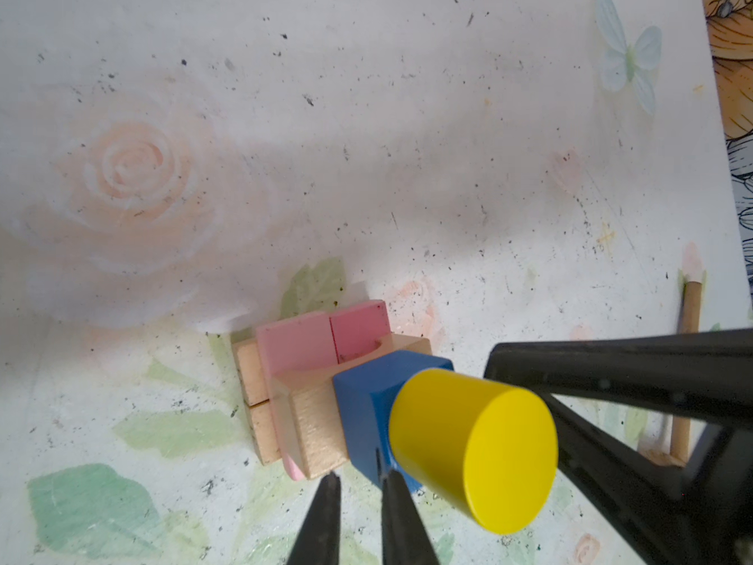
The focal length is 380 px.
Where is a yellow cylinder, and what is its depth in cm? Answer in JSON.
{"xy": [472, 431], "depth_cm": 8.0}
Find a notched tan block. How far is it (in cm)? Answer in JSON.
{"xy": [304, 393], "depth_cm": 12.5}
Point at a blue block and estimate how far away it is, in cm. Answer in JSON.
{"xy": [367, 386], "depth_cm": 11.2}
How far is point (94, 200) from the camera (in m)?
0.151
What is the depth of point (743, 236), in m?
0.497
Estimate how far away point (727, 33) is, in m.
0.460
